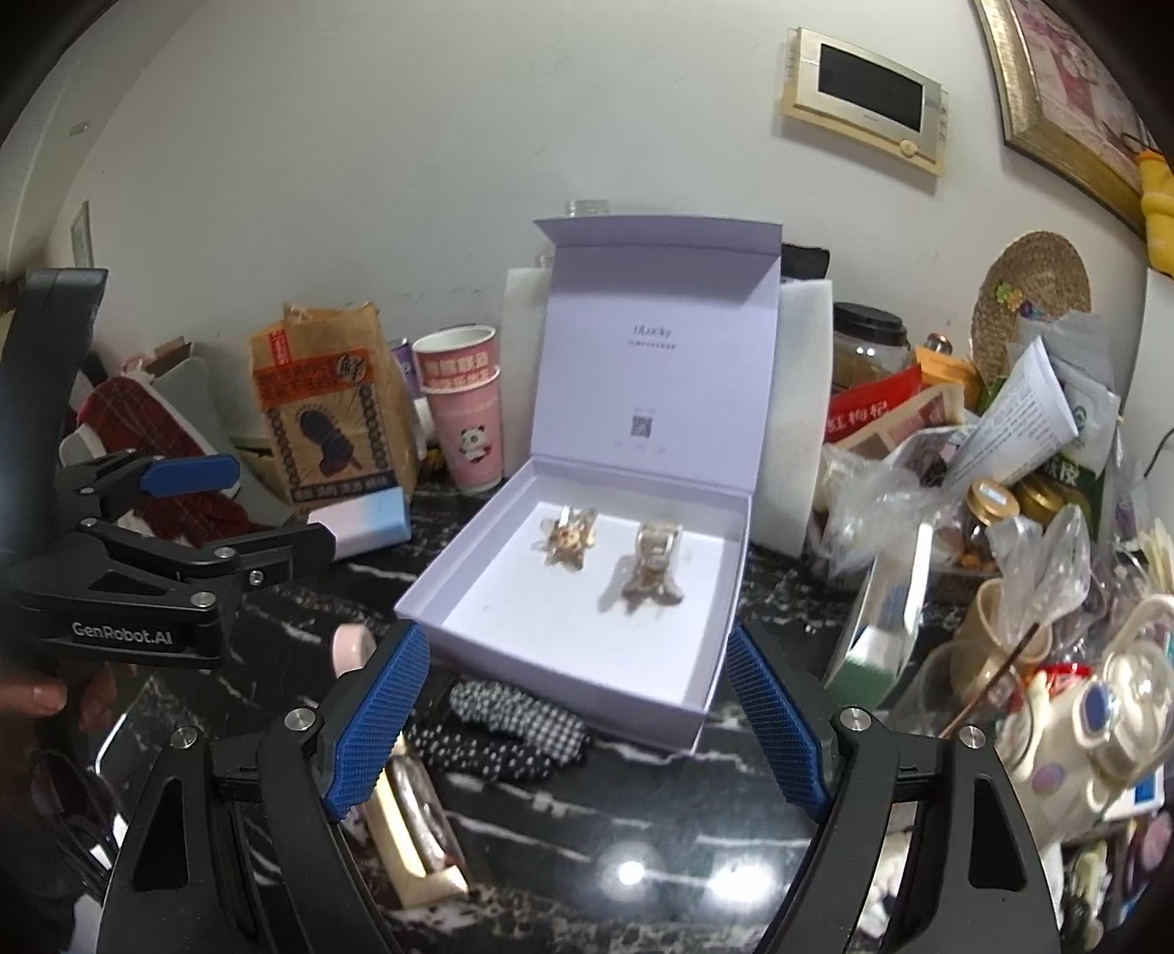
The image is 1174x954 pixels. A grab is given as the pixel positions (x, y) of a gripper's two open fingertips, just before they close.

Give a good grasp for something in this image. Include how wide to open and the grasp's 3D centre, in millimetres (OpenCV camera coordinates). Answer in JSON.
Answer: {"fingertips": [[547, 536], [597, 549]], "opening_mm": 53, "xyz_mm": [-7, 39, 424]}

